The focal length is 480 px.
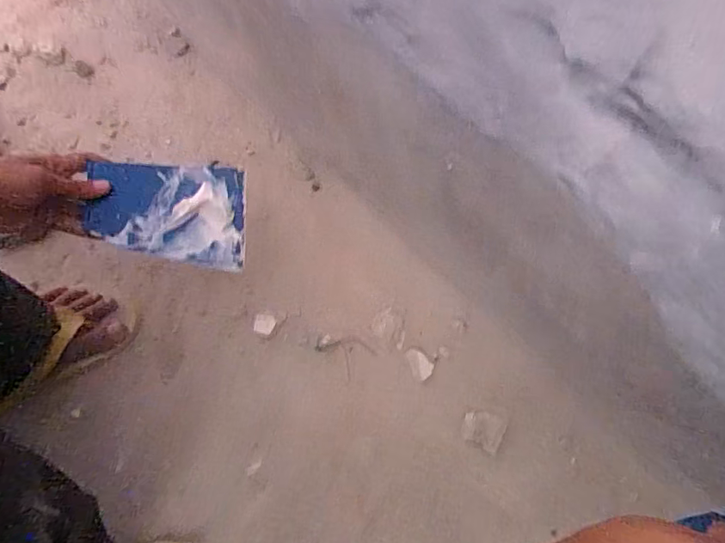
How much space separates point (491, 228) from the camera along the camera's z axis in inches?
15.91

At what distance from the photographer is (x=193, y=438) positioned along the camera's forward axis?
52.2 cm

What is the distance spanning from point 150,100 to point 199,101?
0.231ft

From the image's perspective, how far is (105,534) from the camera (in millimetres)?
469

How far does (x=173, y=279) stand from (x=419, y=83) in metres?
0.39

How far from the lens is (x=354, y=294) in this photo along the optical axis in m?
0.56

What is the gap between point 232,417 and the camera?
53.0 cm

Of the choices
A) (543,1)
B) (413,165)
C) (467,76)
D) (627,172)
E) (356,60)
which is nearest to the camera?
(543,1)

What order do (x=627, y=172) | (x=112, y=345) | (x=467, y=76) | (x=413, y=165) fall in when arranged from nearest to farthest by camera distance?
1. (x=627, y=172)
2. (x=467, y=76)
3. (x=413, y=165)
4. (x=112, y=345)

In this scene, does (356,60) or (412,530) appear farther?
(412,530)

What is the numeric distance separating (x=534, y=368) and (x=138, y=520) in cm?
42.8

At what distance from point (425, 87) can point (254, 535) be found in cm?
44.1

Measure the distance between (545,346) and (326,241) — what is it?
279mm

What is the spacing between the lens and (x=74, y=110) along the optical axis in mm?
681

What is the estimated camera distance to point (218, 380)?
1.776ft

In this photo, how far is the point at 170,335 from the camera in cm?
56.0

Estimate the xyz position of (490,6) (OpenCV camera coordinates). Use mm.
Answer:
(67, -138, 247)

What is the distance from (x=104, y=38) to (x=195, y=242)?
45.1 centimetres

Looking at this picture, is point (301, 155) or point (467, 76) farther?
point (301, 155)

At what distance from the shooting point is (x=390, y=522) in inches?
18.81

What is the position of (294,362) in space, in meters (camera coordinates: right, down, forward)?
(-0.075, 0.101, 0.543)

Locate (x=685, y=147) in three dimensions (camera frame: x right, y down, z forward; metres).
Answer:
(0.148, -0.057, 0.213)

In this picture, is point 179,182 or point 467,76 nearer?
point 467,76
